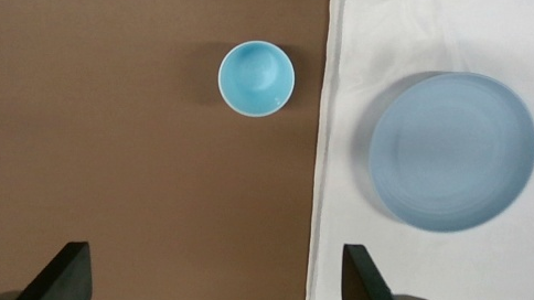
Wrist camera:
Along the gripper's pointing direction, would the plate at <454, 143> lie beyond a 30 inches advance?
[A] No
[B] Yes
[A]
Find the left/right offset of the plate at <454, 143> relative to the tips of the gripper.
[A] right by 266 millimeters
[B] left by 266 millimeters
[A]
